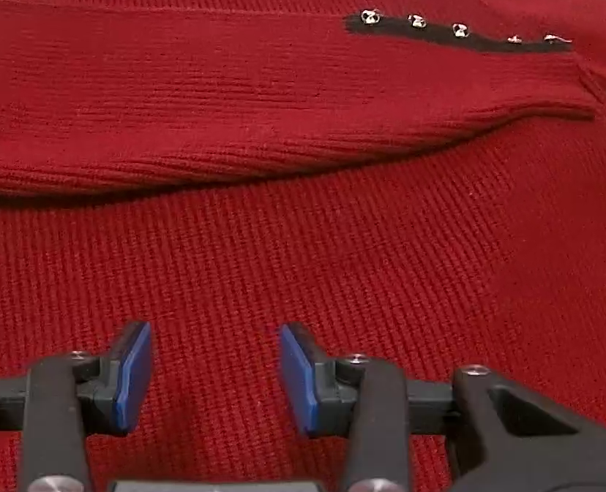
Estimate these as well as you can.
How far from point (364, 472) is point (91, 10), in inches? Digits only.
13.6
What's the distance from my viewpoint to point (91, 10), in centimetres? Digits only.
31.9
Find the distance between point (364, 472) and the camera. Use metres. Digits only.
0.069
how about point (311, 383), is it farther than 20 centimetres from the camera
No.
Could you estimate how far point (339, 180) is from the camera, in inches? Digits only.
11.3
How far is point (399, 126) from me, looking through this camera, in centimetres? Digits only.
29.0
